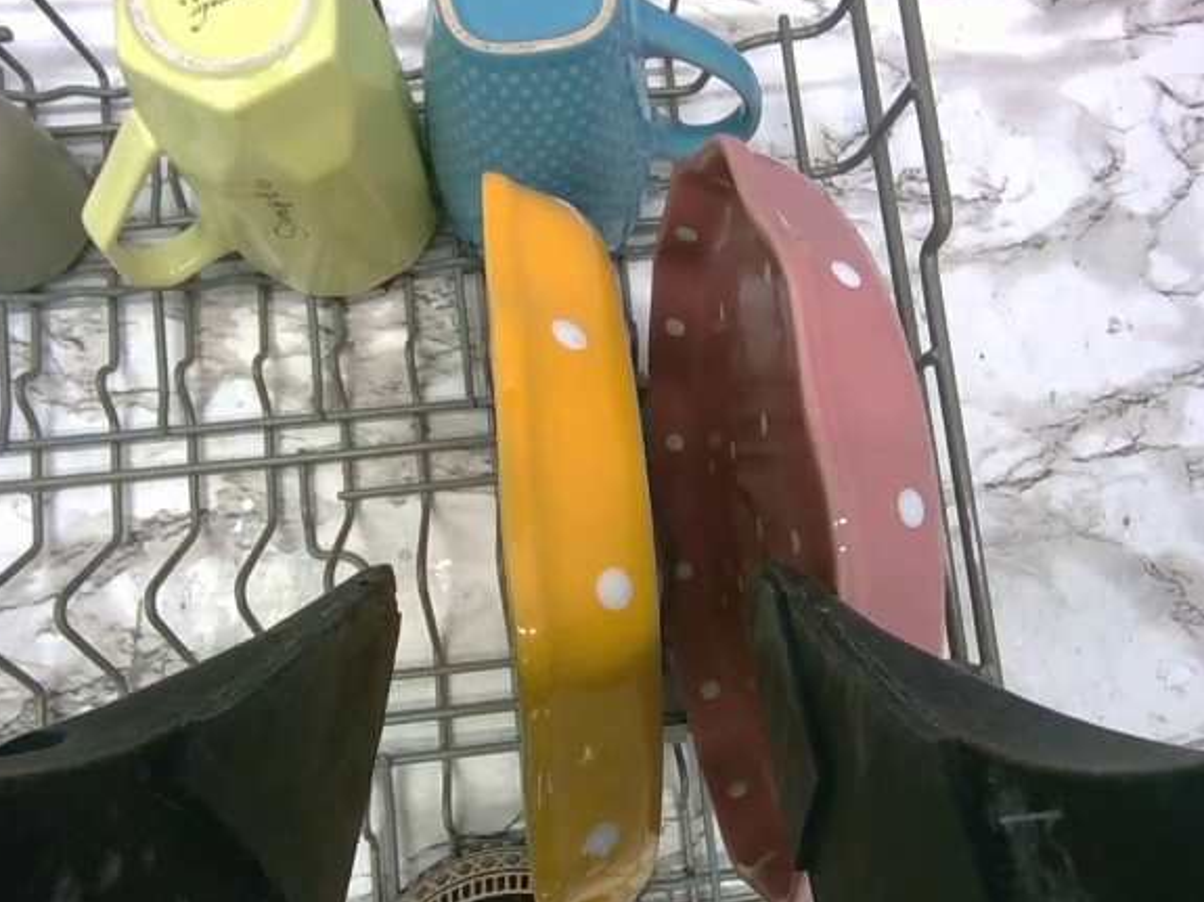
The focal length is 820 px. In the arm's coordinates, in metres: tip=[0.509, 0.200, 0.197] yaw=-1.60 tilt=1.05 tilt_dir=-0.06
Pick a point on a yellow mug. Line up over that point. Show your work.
Yellow mug: pixel (271, 93)
Where the gripper would land: (577, 588)
Error right in the picture ≈ -0.079 m
Error up in the picture ≈ 0.133 m
Picture right, in the arm's axes = (cos(yaw), sin(yaw)) = (cos(-1.60), sin(-1.60)) = (-0.029, -1.000)
Picture up, in the arm's axes = (-sin(yaw), cos(yaw)) = (1.000, -0.029)
Move = error right × picture right + error up × picture up = -0.079 × (-0.029, -1.000) + 0.133 × (1.000, -0.029) = (0.135, 0.075) m
Goal = tip + move = (0.509, 0.200) + (0.135, 0.075) = (0.644, 0.275) m
Length of the move = √(0.135² + 0.075²) = 0.154 m
Lined up already (within 0.02 m)? 0.154 ≥ 0.02, so no
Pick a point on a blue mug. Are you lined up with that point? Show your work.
Blue mug: pixel (534, 55)
Where the gripper would land: (577, 588)
Error right in the picture ≈ -0.010 m
Error up in the picture ≈ 0.147 m
Picture right, in the arm's axes = (cos(yaw), sin(yaw)) = (cos(-1.60), sin(-1.60)) = (-0.029, -1.000)
Picture up, in the arm's axes = (-sin(yaw), cos(yaw)) = (1.000, -0.029)
Move = error right × picture right + error up × picture up = -0.010 × (-0.029, -1.000) + 0.147 × (1.000, -0.029) = (0.147, 0.006) m
Goal = tip + move = (0.509, 0.200) + (0.147, 0.006) = (0.656, 0.206) m
Length of the move = √(0.147² + 0.006²) = 0.147 m
Lined up (within 0.02 m)? 0.147 ≥ 0.02, so no
